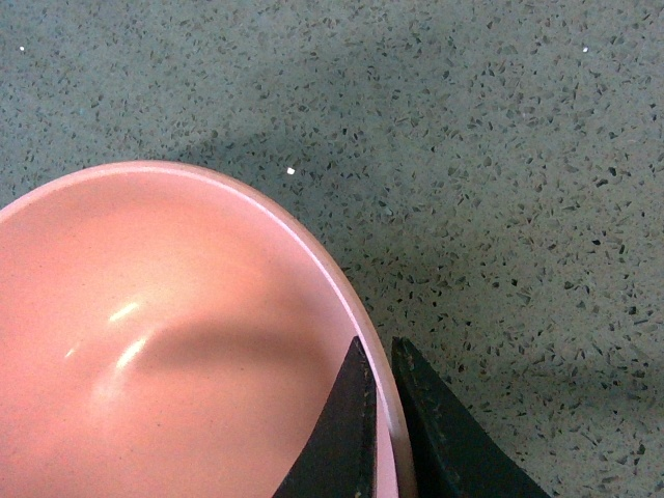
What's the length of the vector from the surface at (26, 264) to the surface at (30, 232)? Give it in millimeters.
12 mm
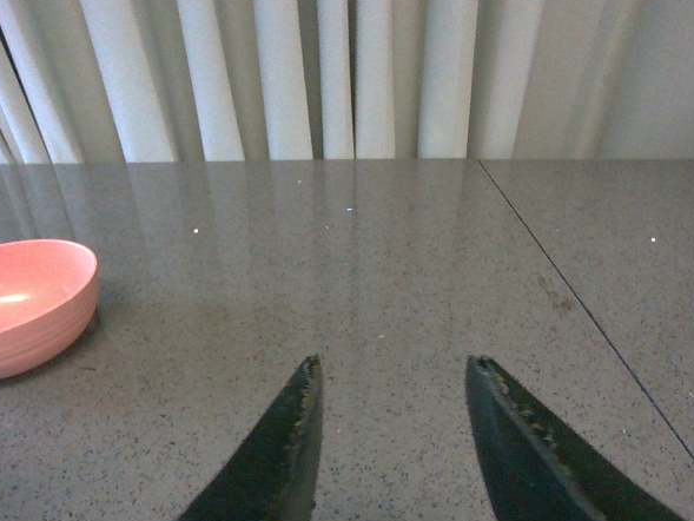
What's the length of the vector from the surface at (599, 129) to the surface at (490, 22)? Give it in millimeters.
249 mm
